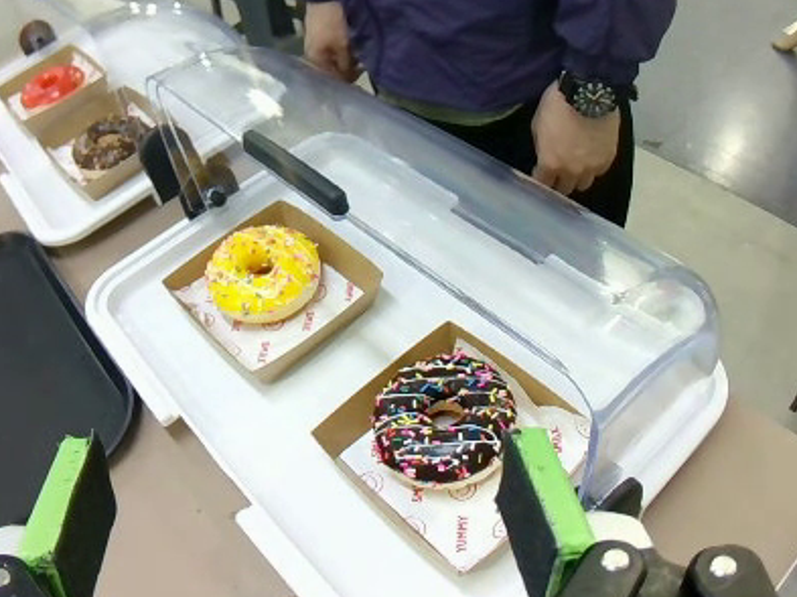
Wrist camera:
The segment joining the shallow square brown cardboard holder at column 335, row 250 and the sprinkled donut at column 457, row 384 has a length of 7.2 inches.
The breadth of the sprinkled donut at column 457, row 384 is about 3.7 inches.
